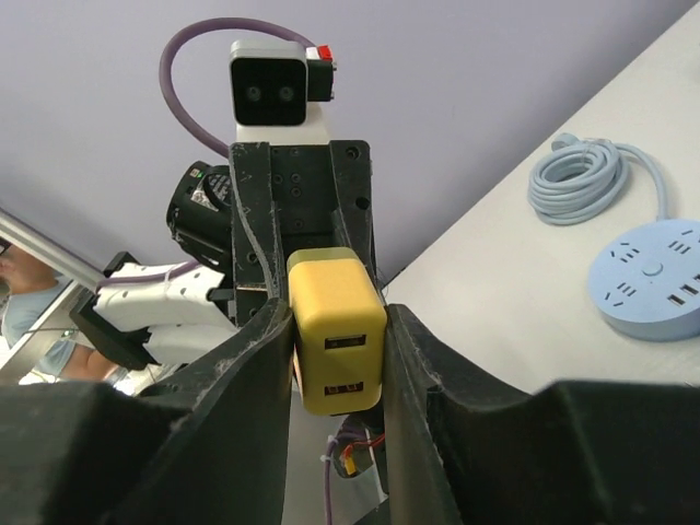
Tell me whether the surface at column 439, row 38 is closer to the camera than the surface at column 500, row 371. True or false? false
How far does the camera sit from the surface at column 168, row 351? roughly 0.504m
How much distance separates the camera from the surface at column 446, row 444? roughly 0.061m
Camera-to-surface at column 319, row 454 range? roughly 0.575m
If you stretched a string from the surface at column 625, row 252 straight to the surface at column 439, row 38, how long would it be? roughly 0.404m
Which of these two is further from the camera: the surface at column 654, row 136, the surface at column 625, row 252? the surface at column 654, row 136
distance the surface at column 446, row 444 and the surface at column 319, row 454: roughly 0.568m
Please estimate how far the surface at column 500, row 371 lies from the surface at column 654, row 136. roughly 0.328m
